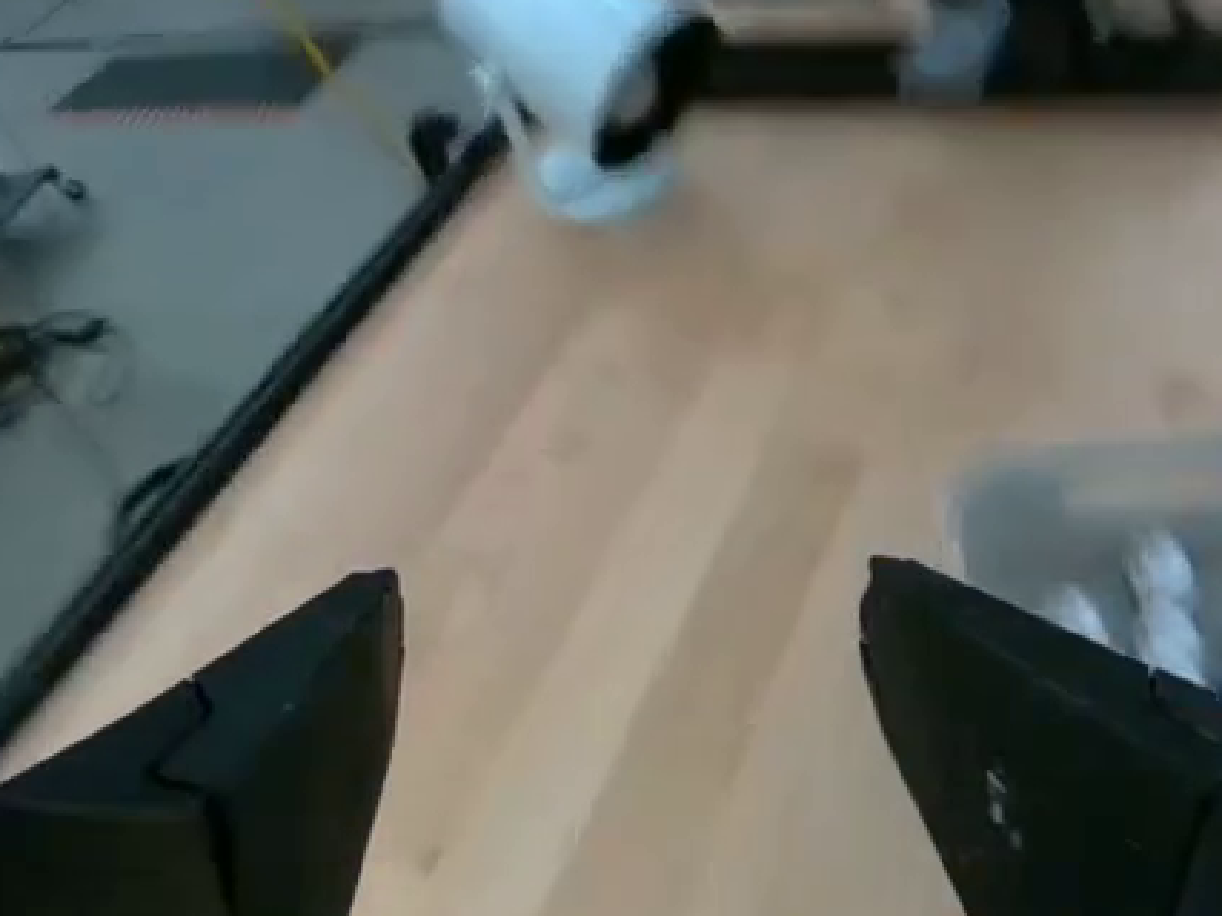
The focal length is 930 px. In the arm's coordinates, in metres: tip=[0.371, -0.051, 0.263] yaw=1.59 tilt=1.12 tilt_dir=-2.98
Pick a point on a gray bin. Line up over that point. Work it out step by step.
Gray bin: at (1217, 508)
Where the gripper would land: below the picture
Error right in the picture ~ 0.172 m
Error up in the picture ~ 0.136 m
Picture right, in the arm's axes = (cos(yaw), sin(yaw)) = (cos(1.59), sin(1.59)) = (-0.019, 1.000)
Picture up, in the arm's axes = (-sin(yaw), cos(yaw)) = (-1.000, -0.019)
Move = error right * picture right + error up * picture up = 0.172 * (-0.019, 1.000) + 0.136 * (-1.000, -0.019) = (-0.139, 0.169) m
New position = tip + move = (0.371, -0.051) + (-0.139, 0.169) = (0.232, 0.118) m
Distance to move = sqrt((-0.139)**2 + 0.169**2) = 0.219 m
Lined up already (within 0.02 m)? 0.219 >= 0.02, so no
